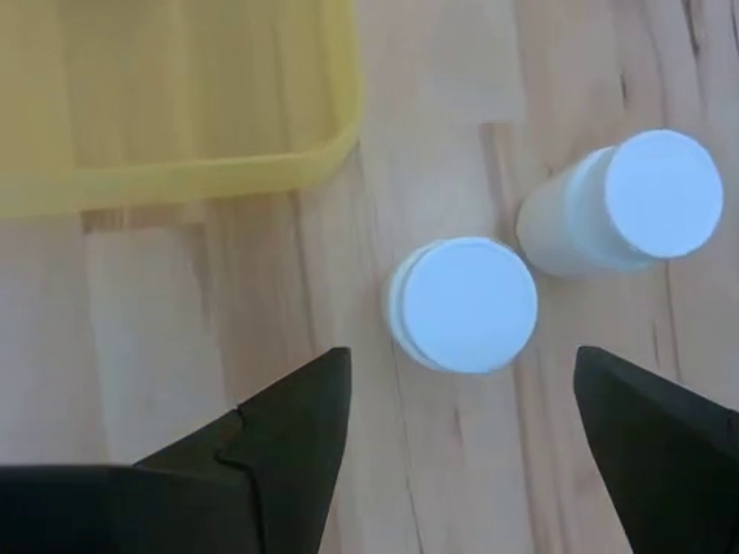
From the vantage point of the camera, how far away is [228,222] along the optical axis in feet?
0.65

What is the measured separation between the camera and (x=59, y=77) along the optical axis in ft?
0.65

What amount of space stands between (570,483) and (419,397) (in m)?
0.07

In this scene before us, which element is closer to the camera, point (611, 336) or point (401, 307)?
point (401, 307)

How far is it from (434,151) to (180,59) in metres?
0.10

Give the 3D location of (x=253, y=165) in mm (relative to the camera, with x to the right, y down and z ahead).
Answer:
(-31, -30, 138)

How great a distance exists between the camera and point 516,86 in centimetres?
20.1

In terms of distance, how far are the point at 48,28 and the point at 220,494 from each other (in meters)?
0.21

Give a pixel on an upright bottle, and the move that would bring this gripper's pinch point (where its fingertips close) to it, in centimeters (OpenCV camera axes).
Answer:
(462, 302), offset (0.3, -1.3, 1.9)

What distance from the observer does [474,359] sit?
0.13 m

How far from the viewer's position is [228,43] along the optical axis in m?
0.20

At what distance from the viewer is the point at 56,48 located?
0.650 ft

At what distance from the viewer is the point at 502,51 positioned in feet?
0.66

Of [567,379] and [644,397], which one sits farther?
[567,379]

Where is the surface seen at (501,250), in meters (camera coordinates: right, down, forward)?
(0.034, -0.007, 0.128)

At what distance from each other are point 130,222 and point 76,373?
0.06 meters

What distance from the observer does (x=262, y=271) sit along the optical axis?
196mm
